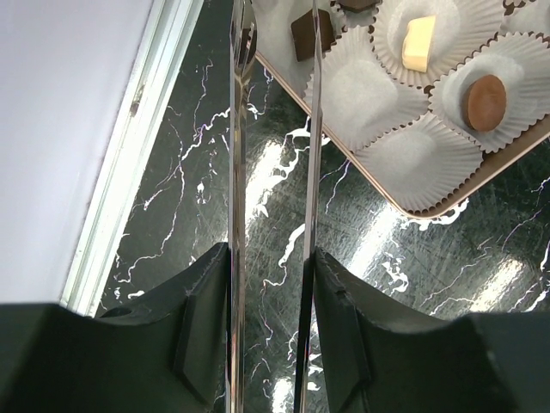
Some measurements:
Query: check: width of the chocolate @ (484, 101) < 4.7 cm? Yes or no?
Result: Yes.
